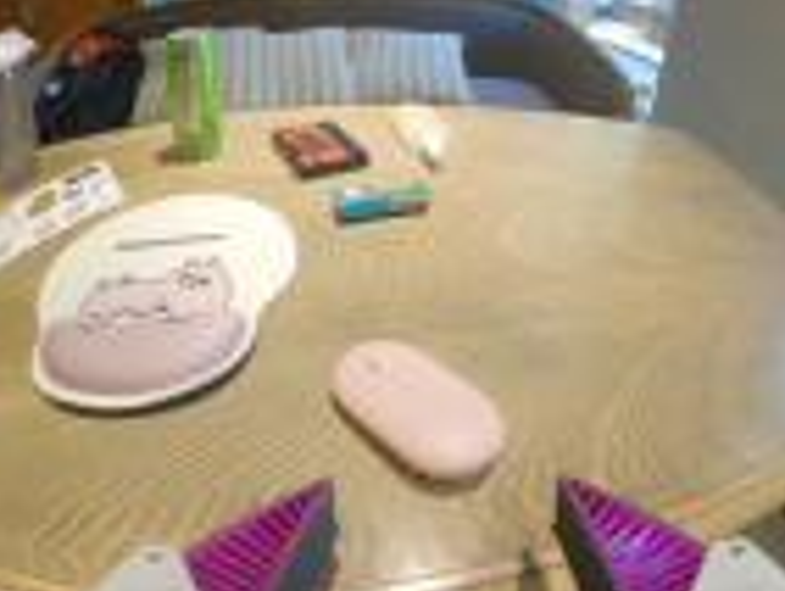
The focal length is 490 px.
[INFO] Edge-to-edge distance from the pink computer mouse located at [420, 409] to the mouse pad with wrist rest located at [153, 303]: 6.2 centimeters
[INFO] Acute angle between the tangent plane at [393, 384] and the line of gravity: 84 deg
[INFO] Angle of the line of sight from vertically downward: 49 deg
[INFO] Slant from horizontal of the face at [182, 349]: 13 deg
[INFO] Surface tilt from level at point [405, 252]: 0 deg
